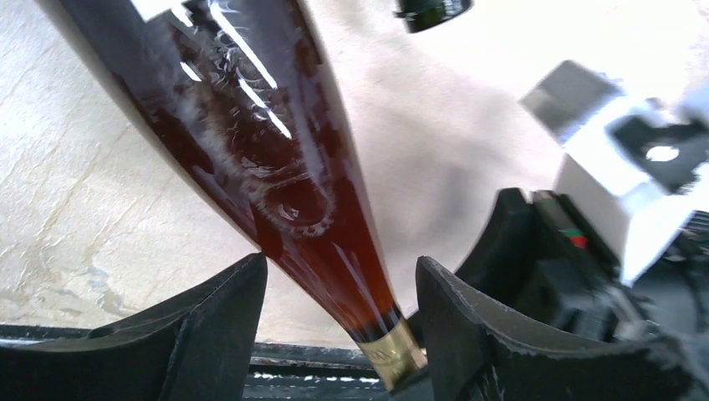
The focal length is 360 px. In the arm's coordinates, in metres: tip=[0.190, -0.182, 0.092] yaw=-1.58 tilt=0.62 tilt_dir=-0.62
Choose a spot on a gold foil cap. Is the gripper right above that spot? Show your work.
Gold foil cap: pixel (395, 355)
Going straight down, the gripper lands at: (294, 198)
Gap right in the image ≈ 0.031 m
Gap up in the image ≈ -0.064 m
Image right, in the arm's axes = (cos(yaw), sin(yaw)) = (cos(-1.58), sin(-1.58)) = (-0.009, -1.000)
Image up, in the arm's axes = (-sin(yaw), cos(yaw)) = (1.000, -0.009)
Move = gap right · image right + gap up · image up = 0.031 · (-0.009, -1.000) + (-0.064) · (1.000, -0.009) = (-0.064, -0.030) m
New position = tip + move = (0.190, -0.182) + (-0.064, -0.030) = (0.126, -0.212) m
Length of the move = √((-0.064)² + (-0.030)²) = 0.071 m
Lined up (within 0.02 m)? 0.071 ≥ 0.02, so no
